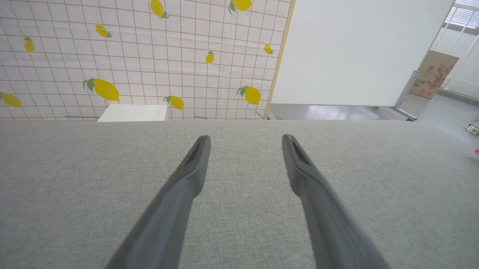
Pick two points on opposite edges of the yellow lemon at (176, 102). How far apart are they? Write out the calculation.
Actual size: about 8.1 cm
Opposite edges: (167, 96), (183, 107)
Size in pixels = sqrt((183 - 167)^2 + (107 - 96)^2) = 19 px
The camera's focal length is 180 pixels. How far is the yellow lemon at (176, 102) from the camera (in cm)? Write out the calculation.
Distance = focal length * actual size / size in pixels = 180 * 8.1 / 19 = 76.7 cm
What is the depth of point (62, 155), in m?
0.203
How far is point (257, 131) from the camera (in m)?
0.308
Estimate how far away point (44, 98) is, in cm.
66.1
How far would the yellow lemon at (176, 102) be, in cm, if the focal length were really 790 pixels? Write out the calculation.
Distance = focal length * actual size / size in pixels = 790 * 8.1 / 19 = 336.8 cm
